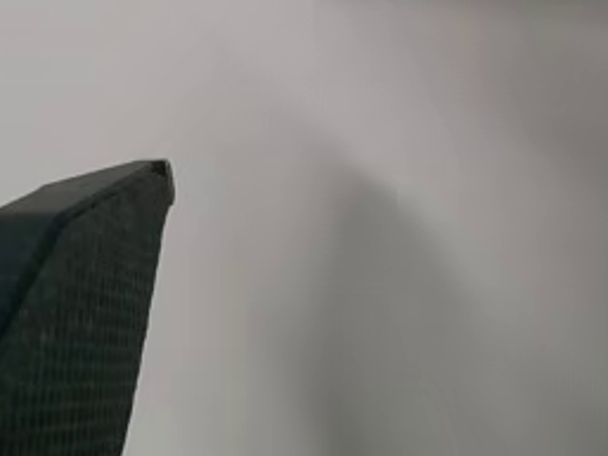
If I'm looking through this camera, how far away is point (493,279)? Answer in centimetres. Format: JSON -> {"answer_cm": 11.6}
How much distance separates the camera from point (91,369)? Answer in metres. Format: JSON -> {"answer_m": 0.082}
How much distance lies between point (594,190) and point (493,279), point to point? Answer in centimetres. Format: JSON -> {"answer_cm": 1.7}
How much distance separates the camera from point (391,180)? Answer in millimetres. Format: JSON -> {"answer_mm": 129}
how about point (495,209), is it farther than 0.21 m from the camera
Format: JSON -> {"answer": false}
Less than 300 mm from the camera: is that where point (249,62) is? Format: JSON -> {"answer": true}
